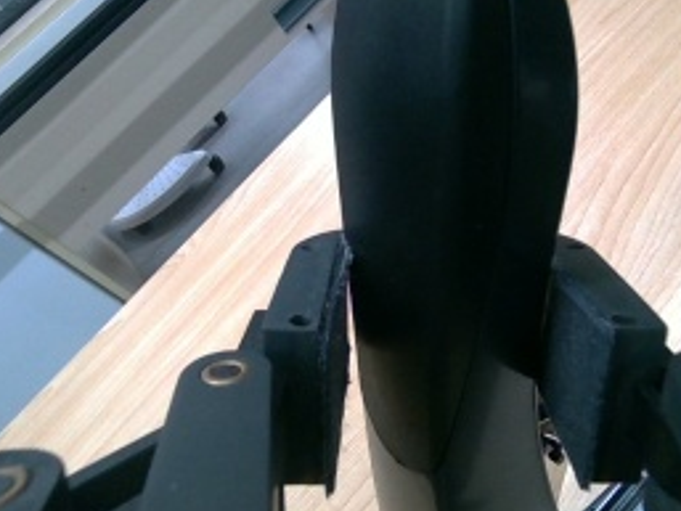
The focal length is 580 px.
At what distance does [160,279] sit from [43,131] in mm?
982

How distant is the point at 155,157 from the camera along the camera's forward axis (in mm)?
1520

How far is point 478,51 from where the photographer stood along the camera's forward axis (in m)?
0.065

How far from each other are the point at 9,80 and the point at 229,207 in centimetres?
76.6

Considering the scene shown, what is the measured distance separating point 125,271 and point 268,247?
138.9 centimetres

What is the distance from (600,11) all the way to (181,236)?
163.0cm

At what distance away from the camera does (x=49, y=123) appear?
133.6cm

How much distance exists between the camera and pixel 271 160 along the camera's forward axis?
567 millimetres

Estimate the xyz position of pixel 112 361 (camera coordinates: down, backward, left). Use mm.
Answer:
(91, -507, 194)

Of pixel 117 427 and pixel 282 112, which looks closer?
pixel 117 427

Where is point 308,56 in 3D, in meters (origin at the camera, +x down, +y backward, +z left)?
(-0.758, -2.191, 0.118)

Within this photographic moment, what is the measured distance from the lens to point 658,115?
333 mm

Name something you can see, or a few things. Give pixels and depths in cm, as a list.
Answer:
- black curved cover [451, 194]: 7.1 cm

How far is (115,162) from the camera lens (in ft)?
4.778

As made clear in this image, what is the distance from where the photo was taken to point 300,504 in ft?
1.034

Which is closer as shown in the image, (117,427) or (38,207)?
(117,427)

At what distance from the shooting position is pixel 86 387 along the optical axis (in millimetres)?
506

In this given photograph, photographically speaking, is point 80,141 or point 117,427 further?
point 80,141
